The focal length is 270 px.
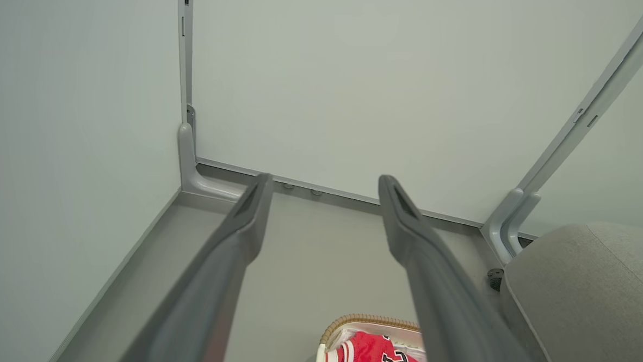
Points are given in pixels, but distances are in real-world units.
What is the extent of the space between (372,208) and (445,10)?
59.2cm

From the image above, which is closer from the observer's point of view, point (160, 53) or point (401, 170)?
point (160, 53)

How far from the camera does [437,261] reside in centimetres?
7.2

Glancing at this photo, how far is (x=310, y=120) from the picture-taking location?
67.9 centimetres

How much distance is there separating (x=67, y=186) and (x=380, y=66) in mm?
594

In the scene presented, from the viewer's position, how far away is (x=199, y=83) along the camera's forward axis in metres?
0.630

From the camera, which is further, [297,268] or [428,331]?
[297,268]

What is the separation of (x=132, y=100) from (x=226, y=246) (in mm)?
427

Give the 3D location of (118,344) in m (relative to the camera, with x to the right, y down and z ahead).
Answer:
(-0.349, 0.283, 0.449)

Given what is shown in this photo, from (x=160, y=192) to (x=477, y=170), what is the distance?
811 mm

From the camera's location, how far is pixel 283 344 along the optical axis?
52.2 centimetres

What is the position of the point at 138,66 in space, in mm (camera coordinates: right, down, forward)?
(-273, -171, 379)

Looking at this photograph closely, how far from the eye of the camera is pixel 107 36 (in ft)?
1.001

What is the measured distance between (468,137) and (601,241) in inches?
13.41

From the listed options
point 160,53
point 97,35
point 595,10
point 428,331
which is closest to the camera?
point 428,331

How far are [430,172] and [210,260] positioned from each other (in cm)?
77.3

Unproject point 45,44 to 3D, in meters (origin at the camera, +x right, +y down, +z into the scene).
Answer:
(-0.266, -0.131, 0.232)

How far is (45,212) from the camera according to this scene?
0.285 metres

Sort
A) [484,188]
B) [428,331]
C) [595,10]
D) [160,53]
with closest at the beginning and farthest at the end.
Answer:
[428,331]
[160,53]
[595,10]
[484,188]

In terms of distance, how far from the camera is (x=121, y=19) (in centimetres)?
31.9

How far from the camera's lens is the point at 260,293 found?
58.8 centimetres

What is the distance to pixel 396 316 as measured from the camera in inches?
24.58

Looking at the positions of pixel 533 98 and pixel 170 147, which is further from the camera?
pixel 533 98
